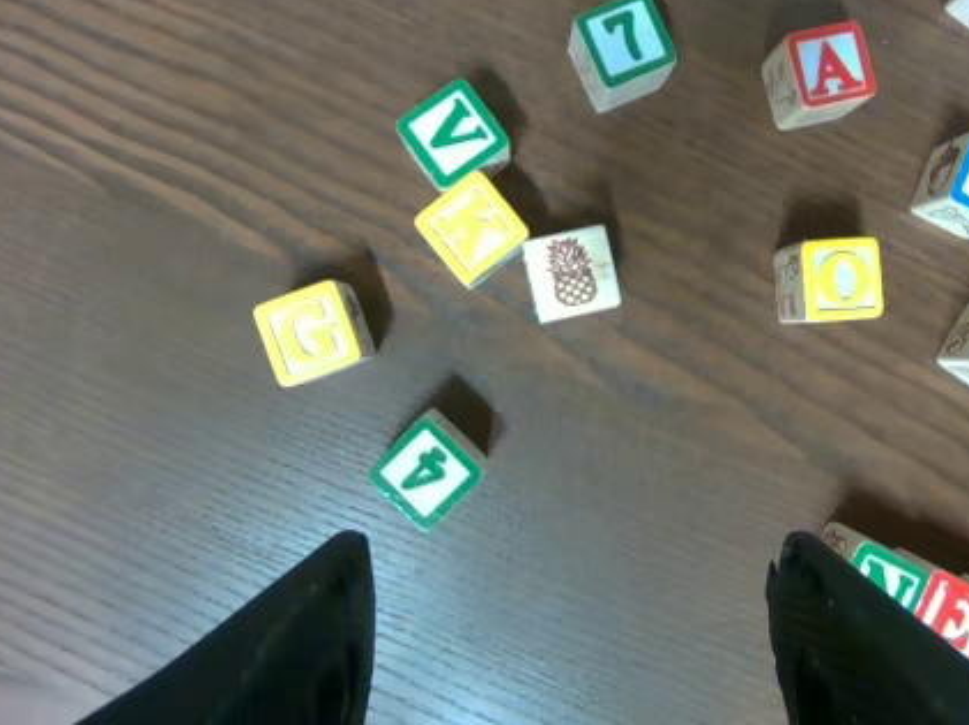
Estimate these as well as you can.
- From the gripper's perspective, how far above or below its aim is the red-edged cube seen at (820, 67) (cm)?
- Up: 3.2 centimeters.
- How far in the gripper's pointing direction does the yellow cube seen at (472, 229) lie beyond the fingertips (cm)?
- Roughly 18.0 centimeters.
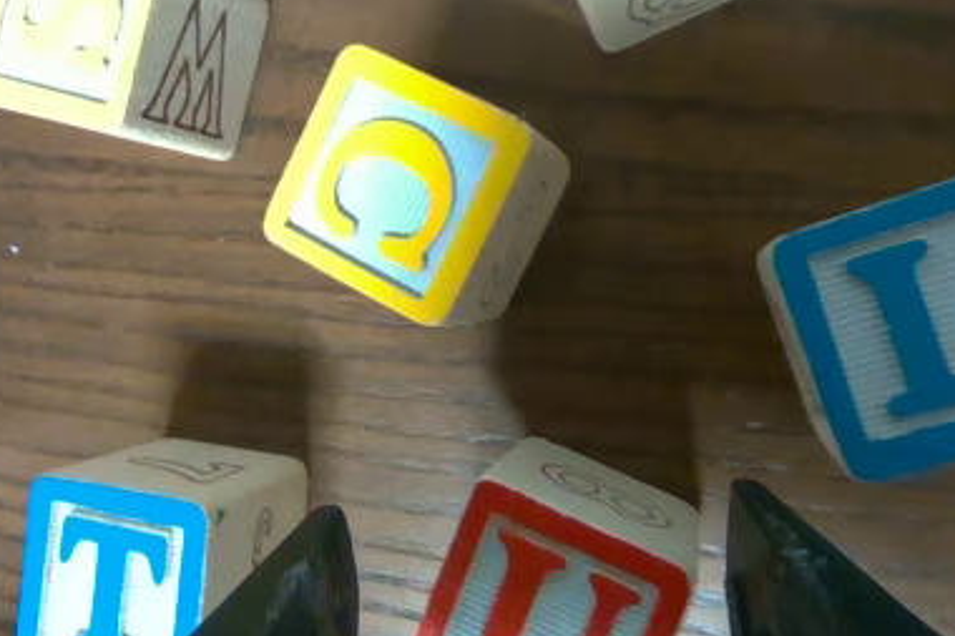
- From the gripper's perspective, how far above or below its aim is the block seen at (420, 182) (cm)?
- Up: 3.7 centimeters.
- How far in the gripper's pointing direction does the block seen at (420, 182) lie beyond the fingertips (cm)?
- Roughly 3.0 centimeters.
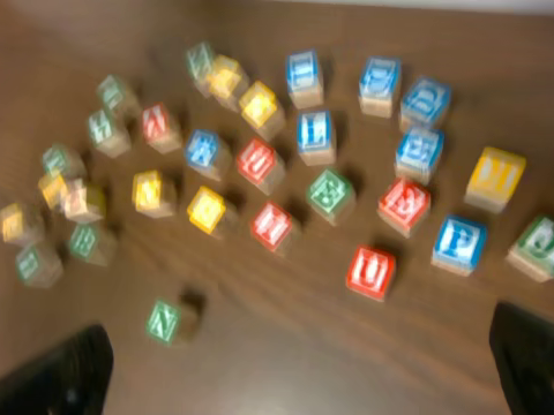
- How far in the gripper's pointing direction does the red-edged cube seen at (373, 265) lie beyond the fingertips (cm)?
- Roughly 17.6 centimeters.
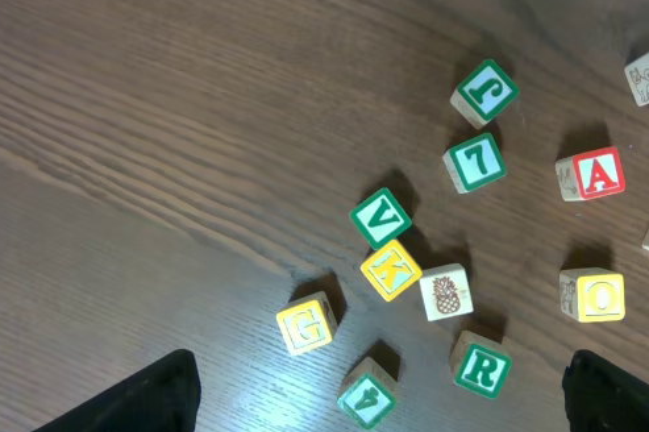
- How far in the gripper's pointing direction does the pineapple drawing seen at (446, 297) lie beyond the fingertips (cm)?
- Roughly 15.6 centimeters.
